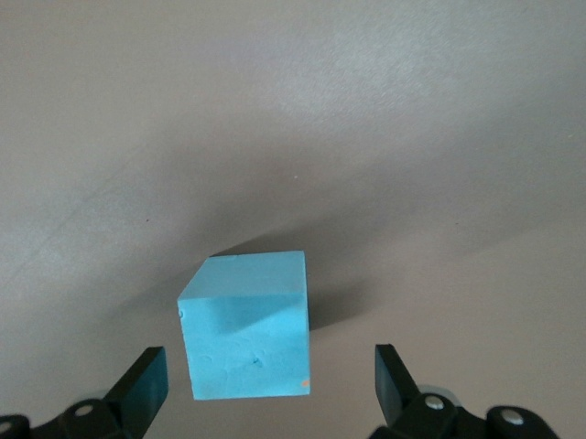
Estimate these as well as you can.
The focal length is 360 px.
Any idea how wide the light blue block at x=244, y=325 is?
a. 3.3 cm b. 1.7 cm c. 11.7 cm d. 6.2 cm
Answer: d
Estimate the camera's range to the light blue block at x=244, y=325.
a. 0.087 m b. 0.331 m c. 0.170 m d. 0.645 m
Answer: c
